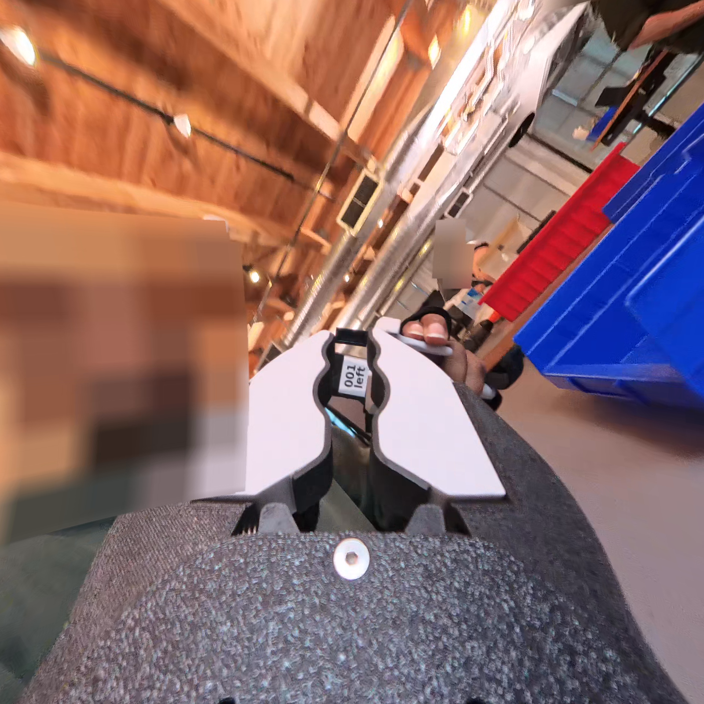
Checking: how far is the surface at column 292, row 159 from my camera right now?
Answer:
about 330 centimeters
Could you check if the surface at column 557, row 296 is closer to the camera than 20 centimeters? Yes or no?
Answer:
no
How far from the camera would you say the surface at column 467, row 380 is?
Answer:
about 24 centimeters
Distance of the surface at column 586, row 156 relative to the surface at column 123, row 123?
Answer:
about 543 centimeters
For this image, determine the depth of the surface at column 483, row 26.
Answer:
about 291 centimeters
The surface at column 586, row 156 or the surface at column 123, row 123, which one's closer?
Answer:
the surface at column 123, row 123
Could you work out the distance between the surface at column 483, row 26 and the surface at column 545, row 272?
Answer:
about 382 centimeters
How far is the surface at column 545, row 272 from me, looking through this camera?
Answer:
about 72 centimeters
